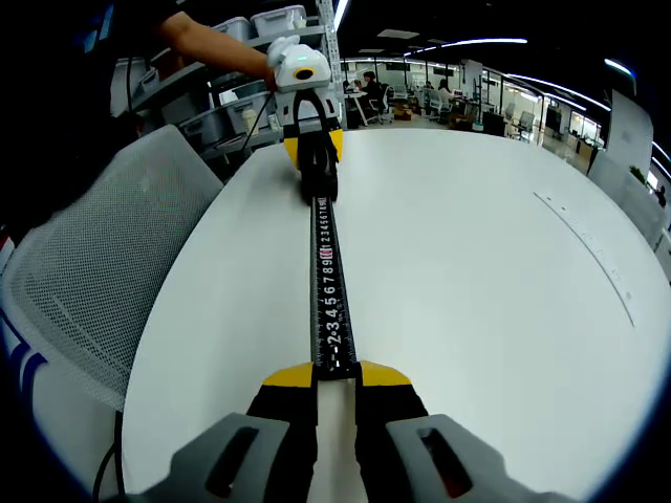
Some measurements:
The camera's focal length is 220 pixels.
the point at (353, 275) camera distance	187 millimetres
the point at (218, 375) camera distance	128 millimetres
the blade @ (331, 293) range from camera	162 millimetres
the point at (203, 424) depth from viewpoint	99 millimetres
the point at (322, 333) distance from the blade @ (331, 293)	35 millimetres
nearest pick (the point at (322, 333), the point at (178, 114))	the point at (322, 333)
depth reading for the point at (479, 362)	116 millimetres
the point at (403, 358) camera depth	129 millimetres
